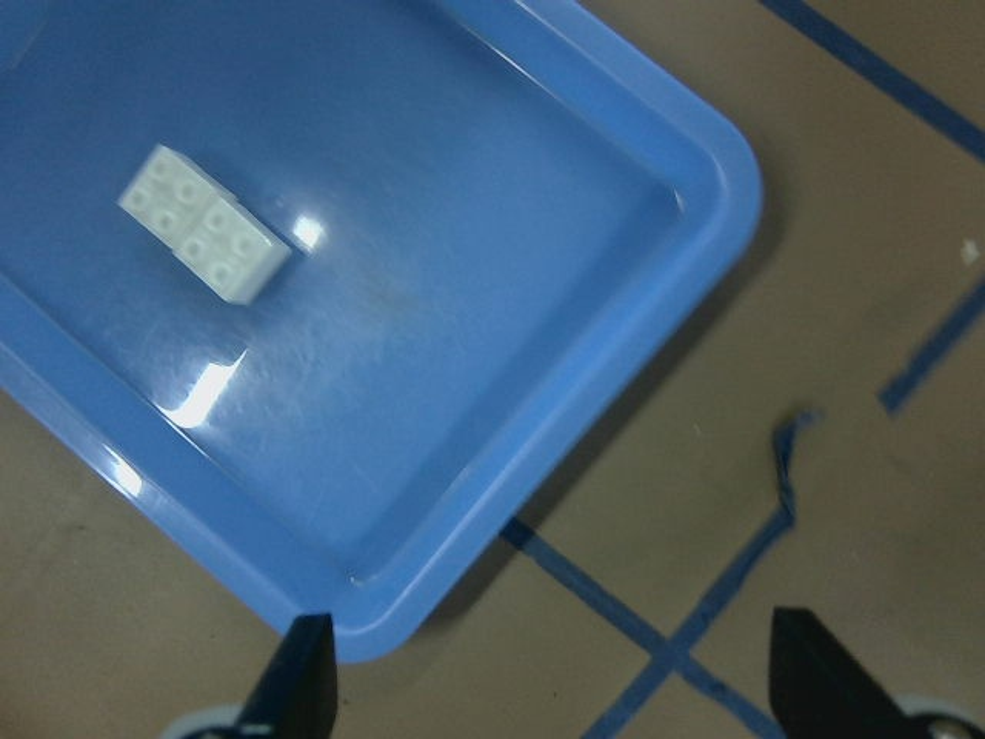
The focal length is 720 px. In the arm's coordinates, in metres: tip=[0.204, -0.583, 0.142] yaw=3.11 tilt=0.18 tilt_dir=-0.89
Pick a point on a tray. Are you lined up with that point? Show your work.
Tray: at (500, 196)
Where the gripper would land: (566, 513)
Offset right in the picture ≈ -0.024 m
Offset up in the picture ≈ 0.134 m
Picture right, in the arm's axes = (cos(yaw), sin(yaw)) = (cos(3.11), sin(3.11)) = (-1.000, 0.032)
Picture up, in the arm's axes = (-sin(yaw), cos(yaw)) = (-0.032, -1.000)
Move = offset right · picture right + offset up · picture up = -0.024 · (-1.000, 0.032) + 0.134 · (-0.032, -1.000) = (0.020, -0.135) m
New position = tip + move = (0.204, -0.583) + (0.020, -0.135) = (0.224, -0.718) m
Length of the move = √(0.020² + (-0.135)²) = 0.136 m
Lined up (within 0.02 m)? 0.136 ≥ 0.02, so no
